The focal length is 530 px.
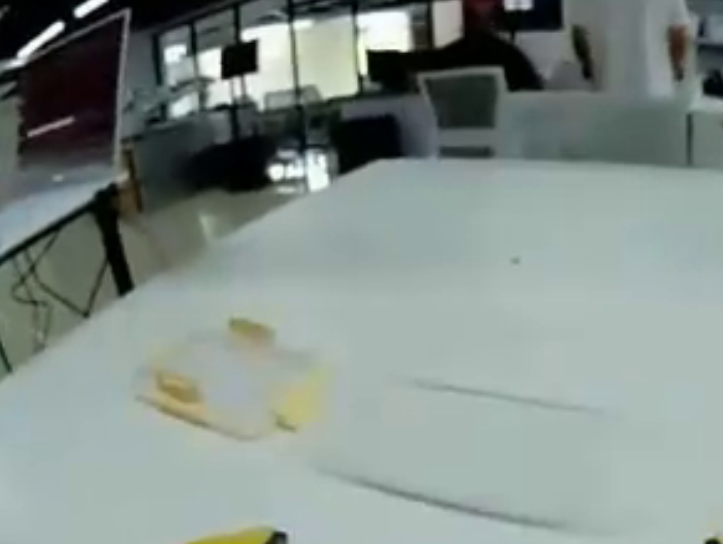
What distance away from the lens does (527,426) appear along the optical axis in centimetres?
32.7

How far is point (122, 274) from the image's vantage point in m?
0.920

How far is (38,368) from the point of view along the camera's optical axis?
1.738 feet

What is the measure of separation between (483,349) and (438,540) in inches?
7.86

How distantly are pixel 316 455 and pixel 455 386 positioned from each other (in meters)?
0.118

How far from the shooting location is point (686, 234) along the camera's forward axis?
599 mm

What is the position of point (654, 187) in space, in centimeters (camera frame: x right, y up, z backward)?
(51.2, 16.1, -82.5)

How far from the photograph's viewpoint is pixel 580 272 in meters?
0.533

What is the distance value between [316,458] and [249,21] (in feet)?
20.786

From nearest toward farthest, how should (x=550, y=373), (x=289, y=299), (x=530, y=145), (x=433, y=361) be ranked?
(x=550, y=373) < (x=433, y=361) < (x=289, y=299) < (x=530, y=145)

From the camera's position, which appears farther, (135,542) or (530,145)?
(530,145)

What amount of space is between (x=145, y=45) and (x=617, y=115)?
19.823 ft

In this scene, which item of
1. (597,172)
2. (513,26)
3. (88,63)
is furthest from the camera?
(513,26)

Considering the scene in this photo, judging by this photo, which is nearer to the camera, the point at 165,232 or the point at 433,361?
the point at 433,361

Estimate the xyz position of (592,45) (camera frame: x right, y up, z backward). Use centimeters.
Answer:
(107.2, 114.6, -224.8)

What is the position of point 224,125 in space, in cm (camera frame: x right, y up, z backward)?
(-149.5, 153.7, -533.2)

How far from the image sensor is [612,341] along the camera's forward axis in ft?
1.311

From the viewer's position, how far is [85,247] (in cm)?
404.3

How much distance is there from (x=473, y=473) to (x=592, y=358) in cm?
15.4

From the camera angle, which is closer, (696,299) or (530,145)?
(696,299)

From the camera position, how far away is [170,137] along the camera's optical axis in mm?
4987

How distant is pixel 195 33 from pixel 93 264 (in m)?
3.451

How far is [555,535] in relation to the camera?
0.238 metres
